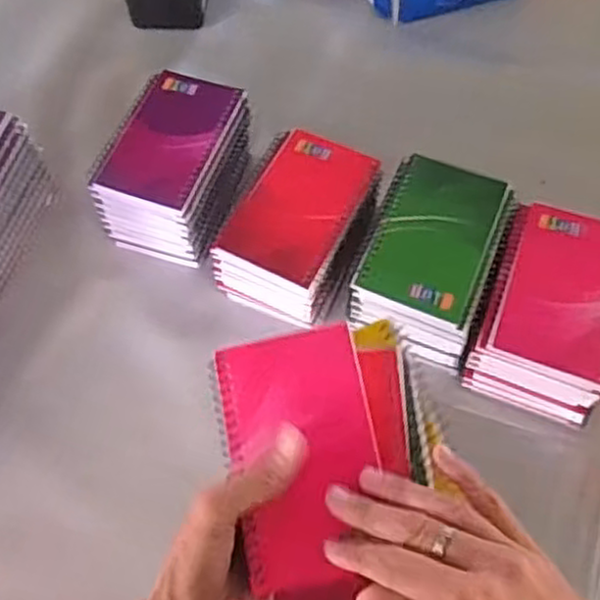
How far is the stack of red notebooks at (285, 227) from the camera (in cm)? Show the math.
Edges: (340, 143), (256, 309)
Real size: about 15.7 cm
Size in the image = sqrt((340 - 256)^2 + (309 - 143)^2) = 186 px
Focal length: about 730 px
Distance = focal length * real size / size in the image = 730 * 15.7 / 186 = 61.6 cm
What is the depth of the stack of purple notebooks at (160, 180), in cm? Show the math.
Edges: (208, 80), (137, 252)
Real size: about 16.4 cm
Size in the image = sqrt((208 - 137)^2 + (252 - 80)^2) = 186 px
Distance = focal length * real size / size in the image = 730 * 16.4 / 186 = 64.4 cm
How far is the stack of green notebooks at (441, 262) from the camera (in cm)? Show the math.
Edges: (474, 172), (412, 355)
Real size: about 15.5 cm
Size in the image = sqrt((474 - 412)^2 + (355 - 172)^2) = 193 px
Distance = focal length * real size / size in the image = 730 * 15.5 / 193 = 58.6 cm
